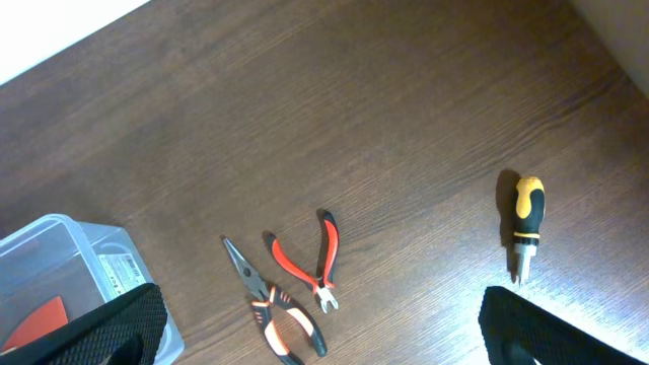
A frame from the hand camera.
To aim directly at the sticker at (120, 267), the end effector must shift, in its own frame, down.
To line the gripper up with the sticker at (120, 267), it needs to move 20 centimetres to the left.
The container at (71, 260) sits 42 centimetres from the gripper's fingertips.
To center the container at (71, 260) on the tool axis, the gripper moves 30 centimetres to the left and 17 centimetres down.
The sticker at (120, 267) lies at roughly 32 centimetres from the camera.
